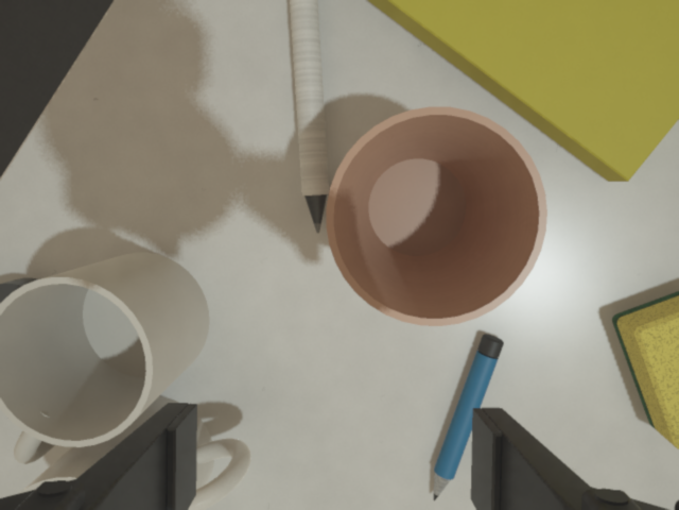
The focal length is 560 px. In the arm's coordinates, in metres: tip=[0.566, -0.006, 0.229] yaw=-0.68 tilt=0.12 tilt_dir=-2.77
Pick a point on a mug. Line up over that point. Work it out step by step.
Mug: pixel (96, 349)
Where the gripper would land: (357, 295)
Offset right in the image ≈ -0.154 m
Offset up in the image ≈ -0.037 m
Image right, in the arm's axes = (cos(yaw), sin(yaw)) = (cos(-0.68), sin(-0.68)) = (0.778, -0.629)
Image up, in the arm's axes = (-sin(yaw), cos(yaw)) = (0.629, 0.778)
Move = offset right * image right + offset up * image up = -0.154 * (0.778, -0.629) + (-0.037) * (0.629, 0.778) = (-0.143, 0.068) m
Target = tip + move = (0.566, -0.006) + (-0.143, 0.068) = (0.423, 0.062) m
Distance to move = sqrt((-0.143)^2 + 0.068^2) = 0.158 m
Already lined up (within 0.02 m)? 0.158 >= 0.02, so no
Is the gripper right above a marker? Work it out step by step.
Marker: pixel (463, 411)
Where the gripper would land: (357, 295)
Offset right in the image ≈ 0.061 m
Offset up in the image ≈ -0.063 m
Image right, in the arm's axes = (cos(yaw), sin(yaw)) = (cos(-0.68), sin(-0.68)) = (0.778, -0.629)
Image up, in the arm's axes = (-sin(yaw), cos(yaw)) = (0.629, 0.778)
Move = offset right * image right + offset up * image up = 0.061 * (0.778, -0.629) + (-0.063) * (0.629, 0.778) = (0.008, -0.087) m
Target = tip + move = (0.566, -0.006) + (0.008, -0.087) = (0.574, -0.093) m
Distance to move = sqrt(0.008^2 + (-0.087)^2) = 0.087 m
Lined up (within 0.02 m)? 0.087 >= 0.02, so no
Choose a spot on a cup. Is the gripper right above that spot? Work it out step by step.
Cup: pixel (436, 216)
Where the gripper would land: (357, 295)
Offset right in the image ≈ 0.043 m
Offset up in the image ≈ 0.046 m
Image right, in the arm's axes = (cos(yaw), sin(yaw)) = (cos(-0.68), sin(-0.68)) = (0.778, -0.629)
Image up, in the arm's axes = (-sin(yaw), cos(yaw)) = (0.629, 0.778)
Move = offset right * image right + offset up * image up = 0.043 * (0.778, -0.629) + 0.046 * (0.629, 0.778) = (0.062, 0.009) m
Target = tip + move = (0.566, -0.006) + (0.062, 0.009) = (0.628, 0.003) m
Distance to move = sqrt(0.062^2 + 0.009^2) = 0.063 m
Lined up (within 0.02 m)? 0.063 >= 0.02, so no
